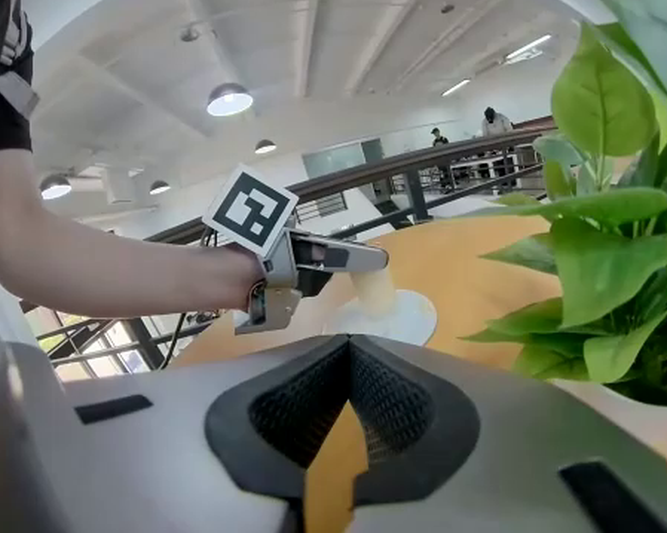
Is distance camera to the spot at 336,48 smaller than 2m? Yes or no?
no
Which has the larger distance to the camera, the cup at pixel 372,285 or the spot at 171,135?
the spot at 171,135
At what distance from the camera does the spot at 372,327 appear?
around 0.29m
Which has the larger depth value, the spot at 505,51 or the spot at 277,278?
the spot at 505,51
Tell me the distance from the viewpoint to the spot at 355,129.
around 5.58m
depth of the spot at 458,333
around 0.24m
